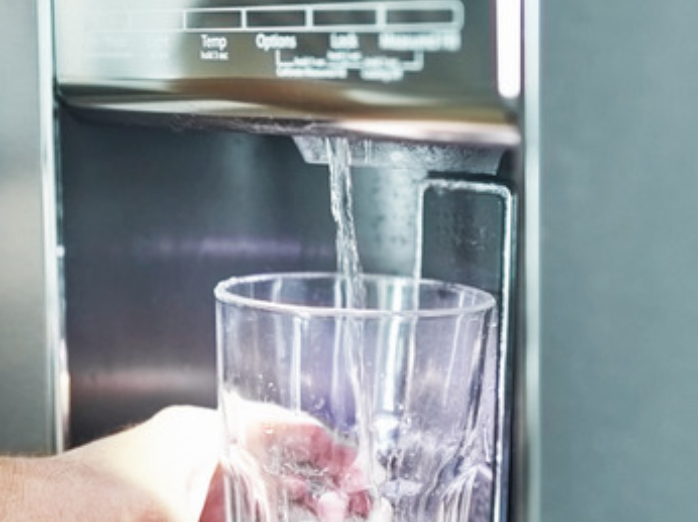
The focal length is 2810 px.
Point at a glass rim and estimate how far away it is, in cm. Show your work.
Pixel: (307, 311)
Edge pixels: (212, 291), (495, 301)
Apparent span = √((495 − 212)² + (301 − 291)²) = 283 px
True span ≈ 8.8 cm
Distance from the camera = focal length × true span ÷ apparent span = 2810 × 8.8 ÷ 283 = 87.4 cm
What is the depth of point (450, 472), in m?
0.875
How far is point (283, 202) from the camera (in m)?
0.975
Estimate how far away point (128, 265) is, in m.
0.986
